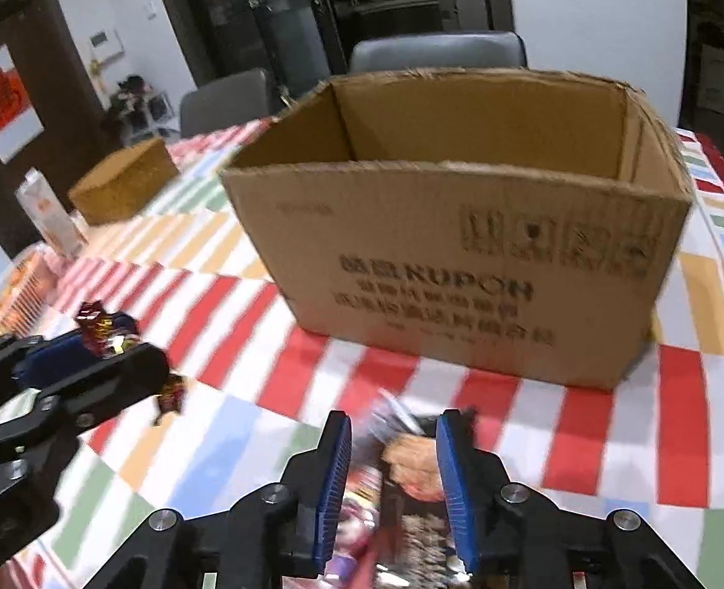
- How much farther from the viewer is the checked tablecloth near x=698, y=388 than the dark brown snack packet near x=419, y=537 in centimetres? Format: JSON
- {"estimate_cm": 2.5}
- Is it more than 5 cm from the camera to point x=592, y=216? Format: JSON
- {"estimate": true}
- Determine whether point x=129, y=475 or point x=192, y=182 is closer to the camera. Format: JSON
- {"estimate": "point x=129, y=475"}
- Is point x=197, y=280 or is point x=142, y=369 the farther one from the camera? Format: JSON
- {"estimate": "point x=197, y=280"}
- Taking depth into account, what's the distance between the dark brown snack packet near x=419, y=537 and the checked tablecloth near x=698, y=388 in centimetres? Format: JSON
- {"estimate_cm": 21.3}
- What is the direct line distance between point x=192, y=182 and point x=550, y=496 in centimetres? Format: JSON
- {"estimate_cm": 70.1}
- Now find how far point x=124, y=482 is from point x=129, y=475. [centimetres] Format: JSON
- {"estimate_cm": 0.8}
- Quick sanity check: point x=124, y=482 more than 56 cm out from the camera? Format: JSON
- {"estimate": false}
